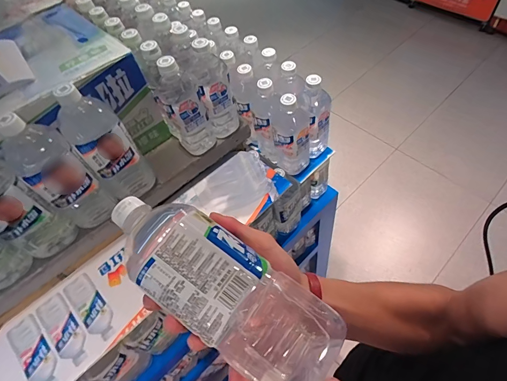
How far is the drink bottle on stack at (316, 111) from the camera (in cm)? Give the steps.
Endpoints: (313, 73), (323, 151)
Real span: about 17.1 cm
Apparent span = sqrt((323 - 313)^2 + (151 - 73)^2) = 79 px
Focal length: about 320 px
Depth = focal length * real span / apparent span = 320 * 17.1 / 79 = 69.3 cm
